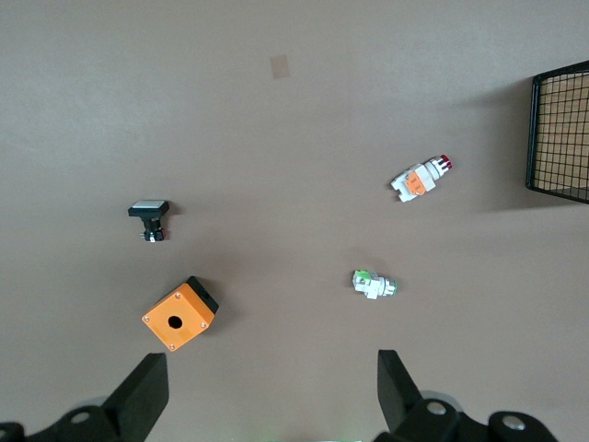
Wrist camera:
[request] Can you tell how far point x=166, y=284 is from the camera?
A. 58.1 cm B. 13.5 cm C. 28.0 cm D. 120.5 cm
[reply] A. 58.1 cm
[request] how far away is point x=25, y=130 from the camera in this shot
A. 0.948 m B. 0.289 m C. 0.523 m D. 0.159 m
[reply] C. 0.523 m
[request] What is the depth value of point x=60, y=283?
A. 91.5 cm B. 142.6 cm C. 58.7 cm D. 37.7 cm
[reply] C. 58.7 cm
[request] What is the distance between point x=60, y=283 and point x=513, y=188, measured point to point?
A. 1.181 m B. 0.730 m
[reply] B. 0.730 m
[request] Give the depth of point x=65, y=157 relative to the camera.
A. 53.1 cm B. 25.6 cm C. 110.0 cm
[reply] A. 53.1 cm
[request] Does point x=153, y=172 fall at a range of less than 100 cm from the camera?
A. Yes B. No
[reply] A. Yes
